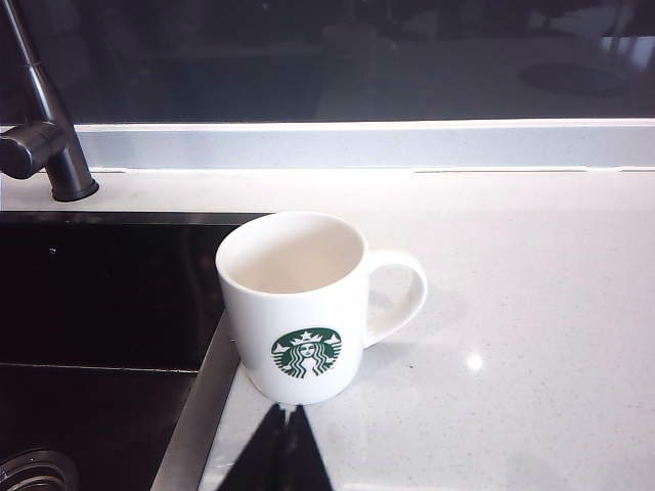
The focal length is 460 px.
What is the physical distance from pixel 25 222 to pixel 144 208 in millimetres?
115

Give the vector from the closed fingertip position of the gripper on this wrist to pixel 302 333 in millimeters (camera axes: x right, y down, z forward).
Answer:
(-7, 10, 146)

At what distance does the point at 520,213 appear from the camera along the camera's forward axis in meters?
0.457

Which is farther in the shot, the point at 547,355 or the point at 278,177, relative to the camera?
the point at 278,177

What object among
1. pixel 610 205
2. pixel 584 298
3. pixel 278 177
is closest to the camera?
pixel 584 298

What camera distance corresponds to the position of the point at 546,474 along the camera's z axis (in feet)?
0.789

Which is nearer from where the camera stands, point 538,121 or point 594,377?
point 594,377

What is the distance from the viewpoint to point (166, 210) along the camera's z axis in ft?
1.599

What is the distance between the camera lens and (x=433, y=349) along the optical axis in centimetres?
31.5

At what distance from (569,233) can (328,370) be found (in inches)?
11.09

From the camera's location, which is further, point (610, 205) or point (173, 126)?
point (173, 126)

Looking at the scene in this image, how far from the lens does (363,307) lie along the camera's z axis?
265 mm

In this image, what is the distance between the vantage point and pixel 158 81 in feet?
1.739

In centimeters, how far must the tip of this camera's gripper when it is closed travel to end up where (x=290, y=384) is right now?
17.8

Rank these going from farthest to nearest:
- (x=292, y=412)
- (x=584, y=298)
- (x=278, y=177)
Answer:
(x=278, y=177)
(x=584, y=298)
(x=292, y=412)

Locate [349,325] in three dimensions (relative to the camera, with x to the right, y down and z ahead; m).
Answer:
(0.009, 0.045, 0.255)

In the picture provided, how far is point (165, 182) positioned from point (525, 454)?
456mm

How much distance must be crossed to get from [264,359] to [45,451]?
1.200 ft

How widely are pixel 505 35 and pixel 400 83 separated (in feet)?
0.377

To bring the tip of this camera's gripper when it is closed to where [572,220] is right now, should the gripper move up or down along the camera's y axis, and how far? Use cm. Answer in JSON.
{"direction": "up", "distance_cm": 6.0}

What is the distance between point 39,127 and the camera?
463 millimetres

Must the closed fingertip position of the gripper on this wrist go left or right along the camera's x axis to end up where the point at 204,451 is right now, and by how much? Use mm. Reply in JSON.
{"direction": "left", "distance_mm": 63}

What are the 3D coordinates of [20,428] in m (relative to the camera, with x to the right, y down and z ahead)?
(-0.335, 0.198, 0.499)

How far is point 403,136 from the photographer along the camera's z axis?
1.713ft

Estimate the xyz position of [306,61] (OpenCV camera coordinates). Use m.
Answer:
(-0.029, -0.199, 0.510)

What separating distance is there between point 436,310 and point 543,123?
0.290 m

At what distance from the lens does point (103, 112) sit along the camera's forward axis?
553 millimetres
